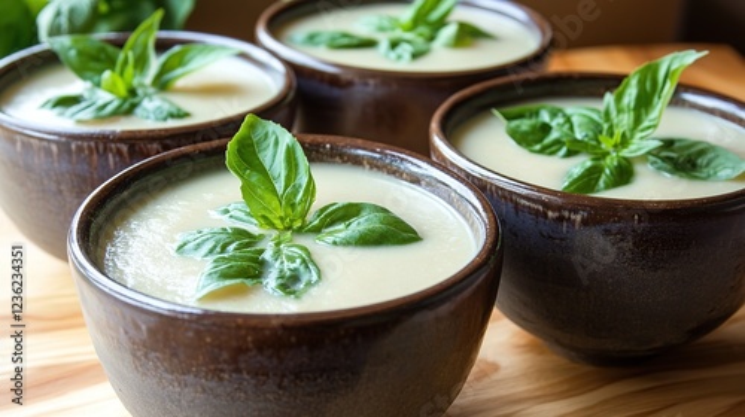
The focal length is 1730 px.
[request] From where this photo was taken, how far away is the pale yellow soup at (334, 262) in cm? Number only.
[reply] 51.0
[request] How far is the green basil leaf at (359, 225) from me, looking through this camera in cm? Number only.
[reply] 52.0
[request] Estimate how far from the lens point (489, 116) is. In cm, please. Number only.
[reply] 63.0
[request] The basil sprig at (280, 219) — depth in cm? Number only.
[reply] 52.7
[request] What's the depth to point (574, 210) in cm? Number only.
[reply] 53.4
[request] What distance separates the basil sprig at (280, 219) from the pale yellow soup at (334, 262) in cm? Number only.
[reply] 2.7
